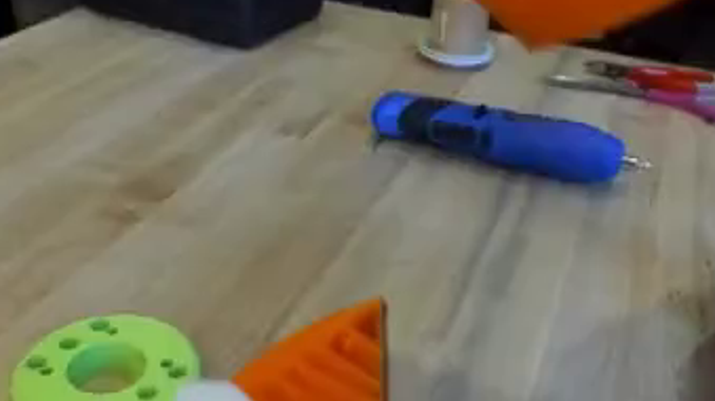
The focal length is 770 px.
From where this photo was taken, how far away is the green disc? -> Looks like 39.4 cm.
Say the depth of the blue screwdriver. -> That's 59.1 cm.
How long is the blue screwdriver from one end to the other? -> It measures roughly 23.7 cm.
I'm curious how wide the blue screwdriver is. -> About 4.4 cm across.
